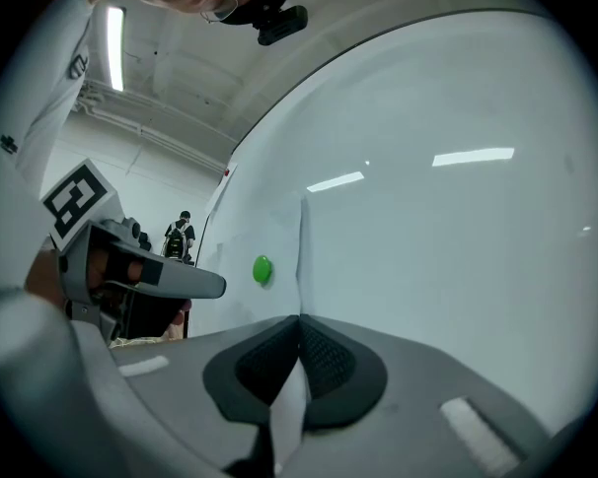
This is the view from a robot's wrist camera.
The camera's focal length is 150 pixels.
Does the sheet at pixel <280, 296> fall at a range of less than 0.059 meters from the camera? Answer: Nope
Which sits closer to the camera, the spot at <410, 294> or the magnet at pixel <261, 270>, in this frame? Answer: The spot at <410, 294>
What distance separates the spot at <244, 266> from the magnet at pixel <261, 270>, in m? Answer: 0.065 meters
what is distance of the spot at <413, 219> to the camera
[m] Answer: 0.073 meters
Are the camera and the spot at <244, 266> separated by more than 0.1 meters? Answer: Yep
